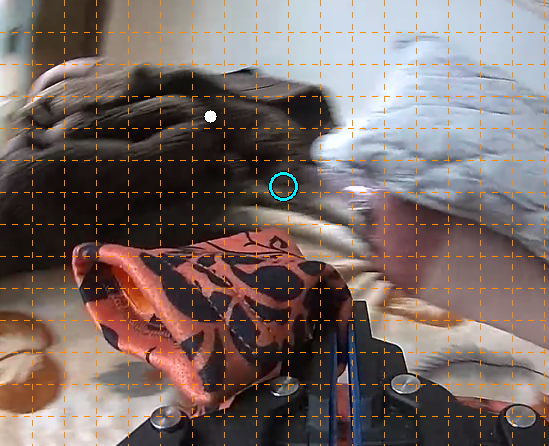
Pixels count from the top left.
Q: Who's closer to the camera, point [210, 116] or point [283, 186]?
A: point [210, 116]
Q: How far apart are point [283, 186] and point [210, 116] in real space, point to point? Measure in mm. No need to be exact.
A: 151
